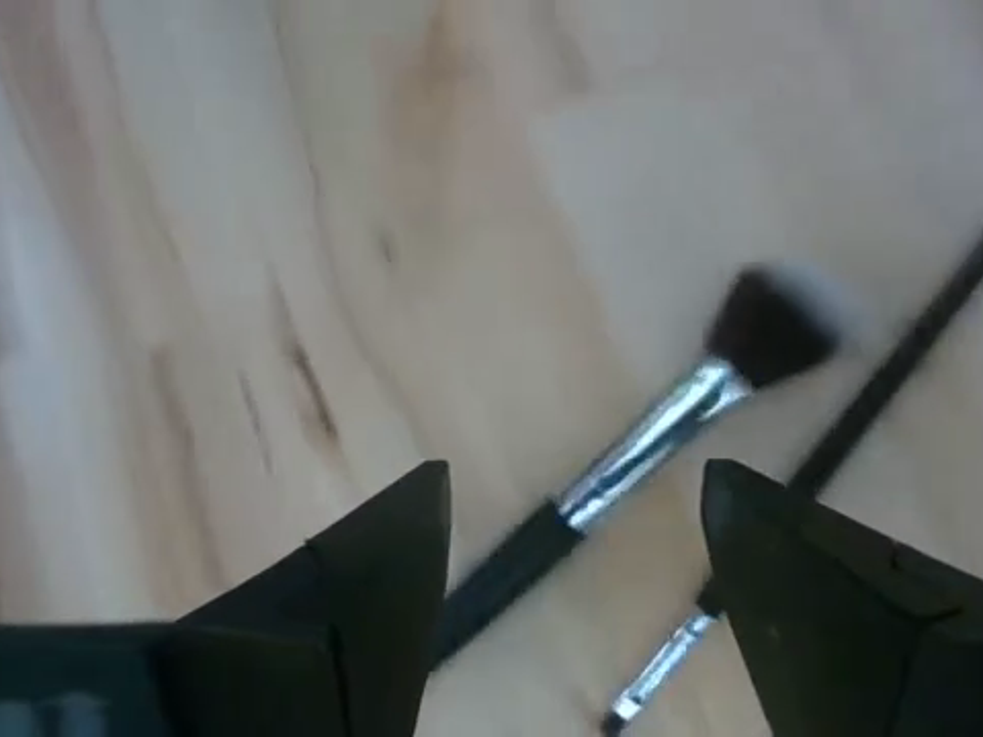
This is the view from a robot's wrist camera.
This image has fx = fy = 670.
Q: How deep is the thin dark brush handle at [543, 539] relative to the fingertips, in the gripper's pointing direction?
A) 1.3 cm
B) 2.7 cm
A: B
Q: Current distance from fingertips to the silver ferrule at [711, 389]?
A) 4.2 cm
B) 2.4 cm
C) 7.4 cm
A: A
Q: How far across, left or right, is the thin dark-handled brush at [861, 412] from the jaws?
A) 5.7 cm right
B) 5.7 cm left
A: A
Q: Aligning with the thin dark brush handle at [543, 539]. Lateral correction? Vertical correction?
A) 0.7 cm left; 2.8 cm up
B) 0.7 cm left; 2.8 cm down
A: B
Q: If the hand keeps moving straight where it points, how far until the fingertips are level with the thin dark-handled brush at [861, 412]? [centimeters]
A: 2.6 cm
